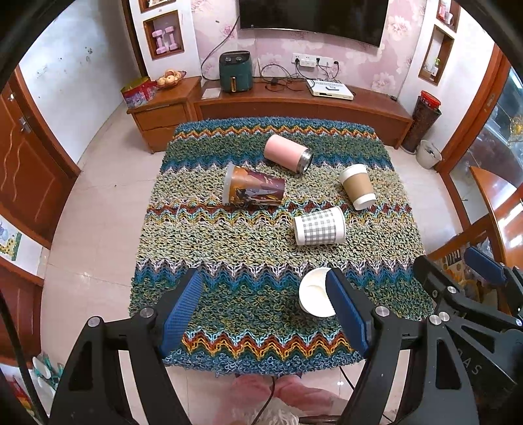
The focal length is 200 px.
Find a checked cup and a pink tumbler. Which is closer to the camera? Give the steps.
Checked cup: at (319, 225), depth ~ 33.3 cm
Pink tumbler: at (288, 157), depth ~ 42.8 cm
Depths: 33.3 < 42.8
Closer: checked cup
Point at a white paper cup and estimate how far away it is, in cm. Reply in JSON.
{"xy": [314, 297], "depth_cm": 26.5}
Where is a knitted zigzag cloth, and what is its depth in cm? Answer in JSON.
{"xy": [228, 241], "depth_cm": 38.7}
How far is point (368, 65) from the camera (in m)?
1.14
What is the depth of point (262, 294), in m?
0.34
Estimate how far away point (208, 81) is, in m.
1.36
